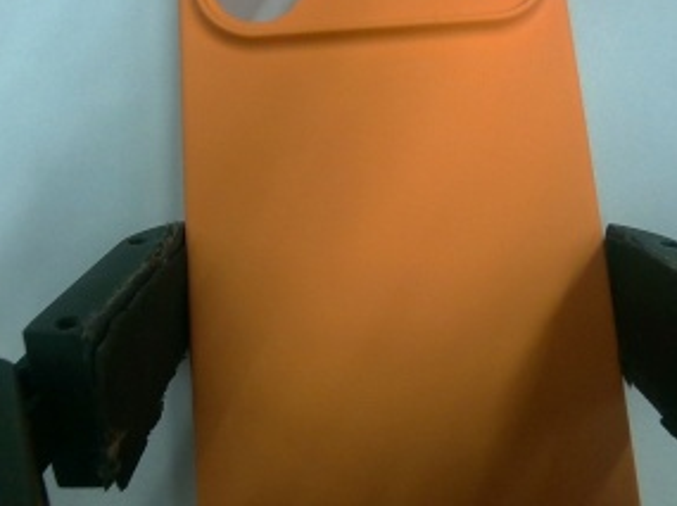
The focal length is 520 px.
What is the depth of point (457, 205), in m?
0.083
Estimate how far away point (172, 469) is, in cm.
9.6
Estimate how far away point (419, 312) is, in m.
0.080
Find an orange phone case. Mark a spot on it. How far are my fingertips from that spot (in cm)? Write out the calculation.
Where the fingertips would meet: pixel (393, 255), depth ≈ 11.4 cm
Orange phone case: pixel (407, 381), depth ≈ 7.9 cm
Ahead = object depth - fingertip depth = 7.9 - 11.4 = -3.5 cm
Right of the fingertips ≈ -0.1 cm
Down from the fingertips ≈ 1.7 cm
Straight-line distance = √(ahead² + right² + down²) = √((-3.5)² + (-0.1)² + 1.7²) = 3.9 cm
